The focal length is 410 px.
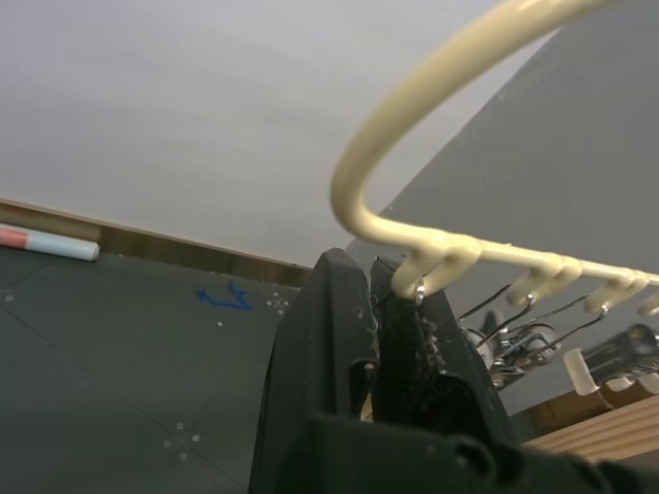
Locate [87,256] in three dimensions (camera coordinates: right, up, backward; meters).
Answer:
(-0.522, -0.016, -0.854)

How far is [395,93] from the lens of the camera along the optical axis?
2.75 inches

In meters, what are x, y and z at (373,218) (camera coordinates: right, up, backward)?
(0.008, 0.006, -0.076)

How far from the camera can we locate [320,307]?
71 mm

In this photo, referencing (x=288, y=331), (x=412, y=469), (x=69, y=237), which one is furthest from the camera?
(x=69, y=237)

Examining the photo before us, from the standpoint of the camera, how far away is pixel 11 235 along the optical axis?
0.777 m

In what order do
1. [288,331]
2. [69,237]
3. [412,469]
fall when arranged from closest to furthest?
[412,469]
[288,331]
[69,237]

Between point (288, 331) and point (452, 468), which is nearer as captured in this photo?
point (452, 468)

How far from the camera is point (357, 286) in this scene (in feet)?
0.245

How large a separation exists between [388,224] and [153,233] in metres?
0.942

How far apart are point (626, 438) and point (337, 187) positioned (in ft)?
1.852

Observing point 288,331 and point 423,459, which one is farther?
point 288,331

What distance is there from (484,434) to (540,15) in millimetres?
65

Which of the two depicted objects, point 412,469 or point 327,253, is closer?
point 412,469

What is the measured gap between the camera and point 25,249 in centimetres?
82.6

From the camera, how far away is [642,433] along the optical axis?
448 mm

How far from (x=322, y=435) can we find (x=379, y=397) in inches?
0.86

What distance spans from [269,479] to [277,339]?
0.024 m

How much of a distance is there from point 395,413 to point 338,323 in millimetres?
18

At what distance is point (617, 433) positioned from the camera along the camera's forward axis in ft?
1.535

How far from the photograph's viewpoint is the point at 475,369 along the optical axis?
64mm

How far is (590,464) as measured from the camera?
6.1cm

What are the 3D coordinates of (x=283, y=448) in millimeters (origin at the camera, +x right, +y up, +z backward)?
(-7, -31, -63)
